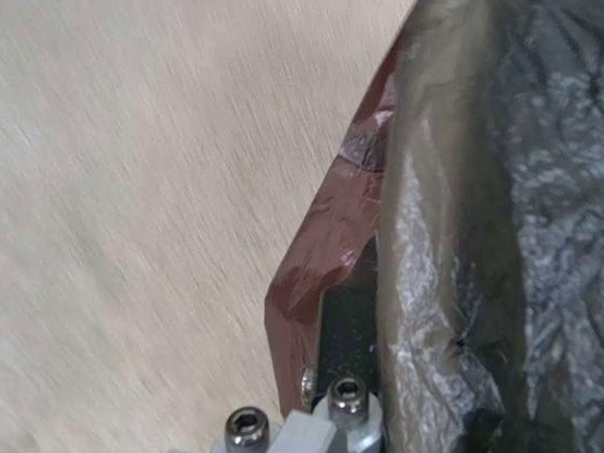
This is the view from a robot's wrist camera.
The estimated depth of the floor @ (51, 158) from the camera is thirty-six centimetres.
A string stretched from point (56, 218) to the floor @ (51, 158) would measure three centimetres.
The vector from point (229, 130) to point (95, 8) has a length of twelve centimetres.
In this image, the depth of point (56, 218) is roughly thirty-five centimetres.
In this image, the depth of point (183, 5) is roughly forty-one centimetres.
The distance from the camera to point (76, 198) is thirty-six centimetres.
